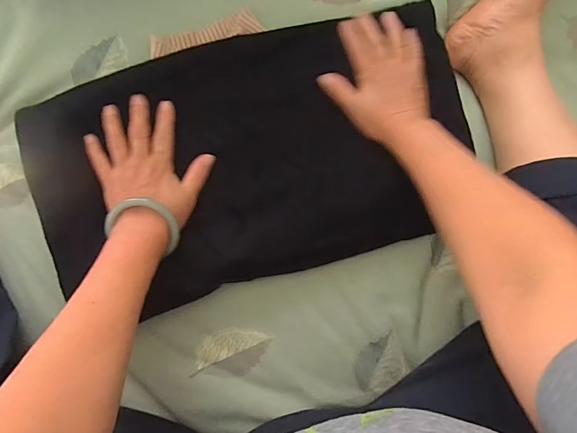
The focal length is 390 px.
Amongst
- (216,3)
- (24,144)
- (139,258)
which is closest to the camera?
(139,258)

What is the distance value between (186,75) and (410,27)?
10.97 inches

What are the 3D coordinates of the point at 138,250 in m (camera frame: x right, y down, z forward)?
(-0.145, 0.032, 0.376)

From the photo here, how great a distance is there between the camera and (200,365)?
47.8 cm

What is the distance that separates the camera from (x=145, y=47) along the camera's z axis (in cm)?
45.0

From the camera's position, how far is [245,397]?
0.479 meters

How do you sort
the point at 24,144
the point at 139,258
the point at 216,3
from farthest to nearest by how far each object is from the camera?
the point at 216,3
the point at 24,144
the point at 139,258

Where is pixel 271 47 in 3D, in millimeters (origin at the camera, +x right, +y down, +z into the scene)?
(-20, -198, 444)

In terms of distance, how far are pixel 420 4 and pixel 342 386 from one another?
18.89 inches

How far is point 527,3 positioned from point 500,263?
35.3cm

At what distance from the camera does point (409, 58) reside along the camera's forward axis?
0.459 m

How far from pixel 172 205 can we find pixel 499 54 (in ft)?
1.440

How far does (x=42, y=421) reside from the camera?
0.265 m

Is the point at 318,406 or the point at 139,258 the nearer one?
the point at 139,258

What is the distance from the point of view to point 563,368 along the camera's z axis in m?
0.225

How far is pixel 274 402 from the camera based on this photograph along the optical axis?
485mm

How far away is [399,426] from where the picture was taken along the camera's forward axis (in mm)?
223

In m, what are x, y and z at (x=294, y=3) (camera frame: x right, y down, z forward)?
(0.008, -0.263, 0.465)

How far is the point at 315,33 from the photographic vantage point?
0.447 metres

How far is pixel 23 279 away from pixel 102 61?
0.270 m

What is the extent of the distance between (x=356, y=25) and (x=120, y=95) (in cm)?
29.6

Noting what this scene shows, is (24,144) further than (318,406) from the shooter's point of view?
No
